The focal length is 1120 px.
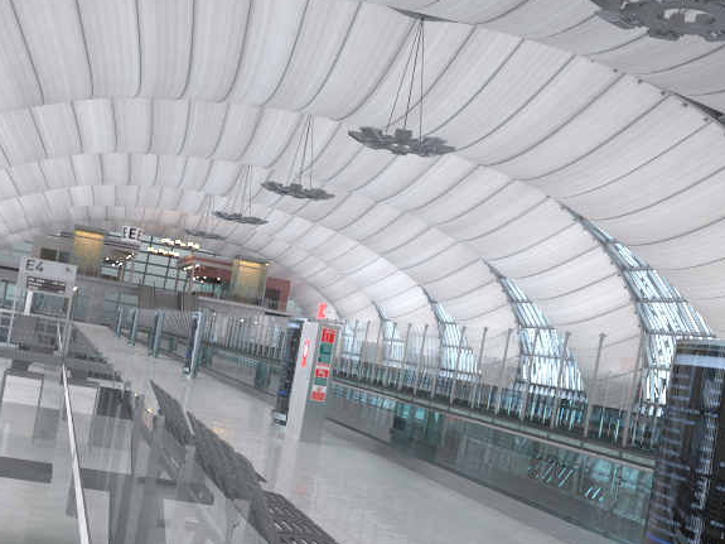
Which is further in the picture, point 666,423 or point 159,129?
point 159,129

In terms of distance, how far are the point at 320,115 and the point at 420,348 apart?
3253 centimetres

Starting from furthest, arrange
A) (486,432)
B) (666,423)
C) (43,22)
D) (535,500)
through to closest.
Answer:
(43,22) > (486,432) > (535,500) > (666,423)

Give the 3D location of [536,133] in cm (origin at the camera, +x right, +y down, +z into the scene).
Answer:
(734, -585, 4851)

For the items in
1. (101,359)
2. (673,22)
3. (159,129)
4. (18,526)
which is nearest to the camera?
(101,359)

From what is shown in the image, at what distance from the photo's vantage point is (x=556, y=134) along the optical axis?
158ft

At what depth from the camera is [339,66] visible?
4553 cm

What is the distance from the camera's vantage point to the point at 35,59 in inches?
1689

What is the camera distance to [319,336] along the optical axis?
55.5 feet

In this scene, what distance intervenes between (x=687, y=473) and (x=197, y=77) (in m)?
41.4

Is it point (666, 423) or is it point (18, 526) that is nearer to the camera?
point (666, 423)

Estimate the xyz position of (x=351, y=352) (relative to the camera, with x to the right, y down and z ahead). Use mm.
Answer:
(-263, 1835, 25354)

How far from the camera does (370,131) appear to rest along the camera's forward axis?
40.3 meters

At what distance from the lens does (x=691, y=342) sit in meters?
7.15

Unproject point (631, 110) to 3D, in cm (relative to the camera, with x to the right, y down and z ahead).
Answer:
(1075, -645, 4630)

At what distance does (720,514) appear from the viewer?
662 cm

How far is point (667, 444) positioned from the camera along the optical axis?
7207 mm

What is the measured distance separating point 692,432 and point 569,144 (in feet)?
141

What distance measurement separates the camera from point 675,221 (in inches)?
2014

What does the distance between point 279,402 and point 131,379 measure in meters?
8.04

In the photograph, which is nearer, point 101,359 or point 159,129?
point 101,359

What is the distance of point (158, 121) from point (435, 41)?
22791mm

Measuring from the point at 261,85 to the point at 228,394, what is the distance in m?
23.6
